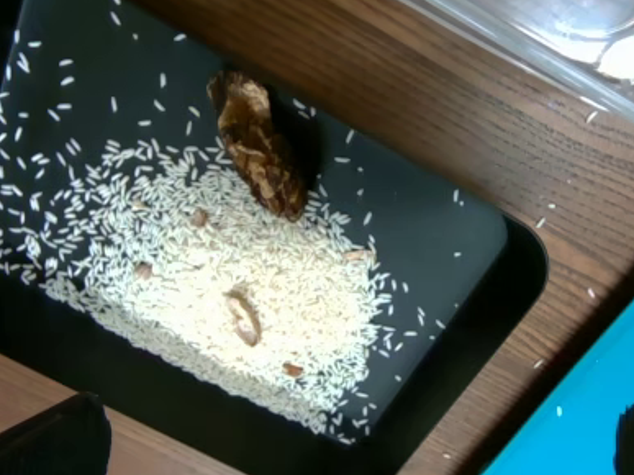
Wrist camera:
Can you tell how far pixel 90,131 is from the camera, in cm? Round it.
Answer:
about 27 cm
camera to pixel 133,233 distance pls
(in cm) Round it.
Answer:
about 29 cm
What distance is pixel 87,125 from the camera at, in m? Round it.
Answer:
about 0.27 m
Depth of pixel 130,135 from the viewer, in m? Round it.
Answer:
about 0.27 m
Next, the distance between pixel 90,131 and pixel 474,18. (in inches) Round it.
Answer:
about 7 in
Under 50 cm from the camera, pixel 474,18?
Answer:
yes
